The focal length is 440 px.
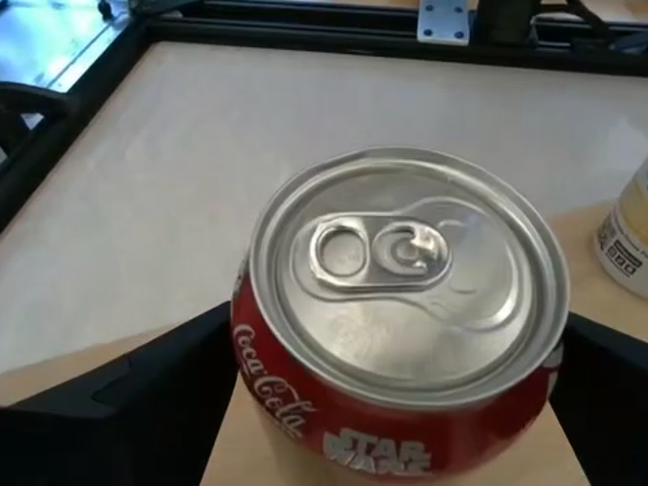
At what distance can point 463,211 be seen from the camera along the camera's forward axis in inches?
3.38

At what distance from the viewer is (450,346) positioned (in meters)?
0.074

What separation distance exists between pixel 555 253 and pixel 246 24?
45.2cm

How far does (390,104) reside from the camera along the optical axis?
15.06 inches

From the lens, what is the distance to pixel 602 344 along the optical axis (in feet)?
0.252

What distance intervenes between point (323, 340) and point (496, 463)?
0.416 ft

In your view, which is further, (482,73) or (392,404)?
(482,73)

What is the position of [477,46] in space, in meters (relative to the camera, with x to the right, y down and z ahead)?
(0.146, -0.187, 0.413)

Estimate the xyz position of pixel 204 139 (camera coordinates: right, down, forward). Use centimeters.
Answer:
(-9.7, -8.4, 35.7)

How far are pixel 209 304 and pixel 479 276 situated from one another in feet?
0.678

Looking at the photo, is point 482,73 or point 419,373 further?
point 482,73

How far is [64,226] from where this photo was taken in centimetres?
30.2

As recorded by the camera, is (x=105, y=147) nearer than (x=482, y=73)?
Yes

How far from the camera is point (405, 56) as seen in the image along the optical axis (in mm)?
428

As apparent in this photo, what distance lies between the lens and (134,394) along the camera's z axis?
2.50 inches

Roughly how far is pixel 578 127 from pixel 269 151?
25.7 cm

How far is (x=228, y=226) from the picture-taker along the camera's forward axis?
29.8cm

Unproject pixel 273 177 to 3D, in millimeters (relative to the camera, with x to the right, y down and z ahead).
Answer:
(-37, -49, 327)

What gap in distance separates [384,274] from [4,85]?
1.316 ft

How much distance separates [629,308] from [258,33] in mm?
403

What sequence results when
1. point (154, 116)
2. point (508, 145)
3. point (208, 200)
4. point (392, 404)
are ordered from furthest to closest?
point (154, 116)
point (508, 145)
point (208, 200)
point (392, 404)

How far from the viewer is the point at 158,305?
0.260 meters

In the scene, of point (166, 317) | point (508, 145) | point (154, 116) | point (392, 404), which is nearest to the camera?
point (392, 404)
